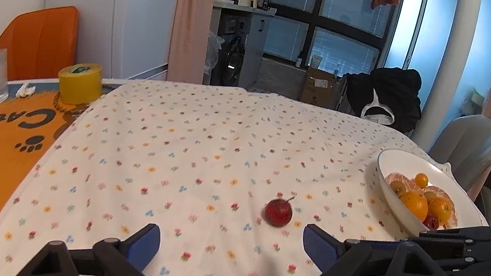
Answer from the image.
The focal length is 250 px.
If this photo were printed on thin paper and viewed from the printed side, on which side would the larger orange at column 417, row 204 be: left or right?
Right.
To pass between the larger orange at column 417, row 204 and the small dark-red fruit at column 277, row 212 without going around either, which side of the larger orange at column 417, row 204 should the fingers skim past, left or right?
Left.
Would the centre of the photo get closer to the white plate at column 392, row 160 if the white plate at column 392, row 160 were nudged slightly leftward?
Yes.
